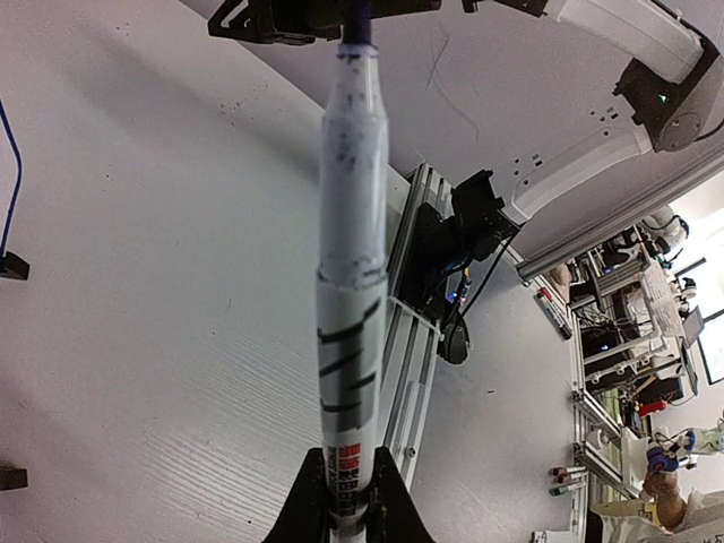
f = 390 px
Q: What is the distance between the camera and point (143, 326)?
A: 281 millimetres
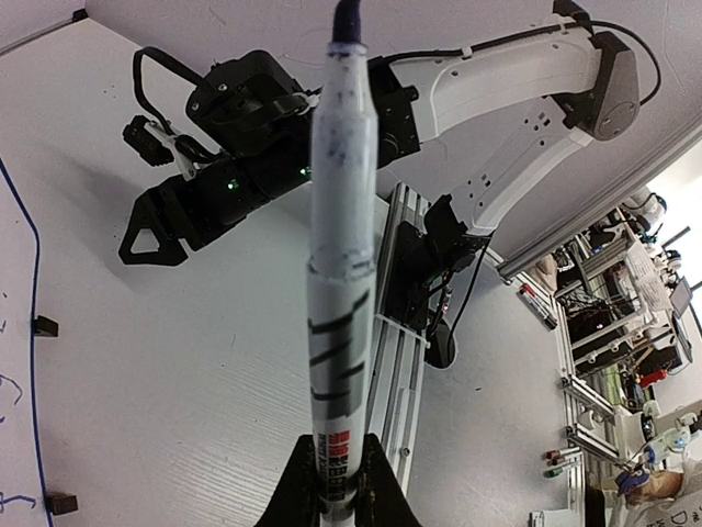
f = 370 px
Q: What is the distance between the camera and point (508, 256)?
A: 758 millimetres
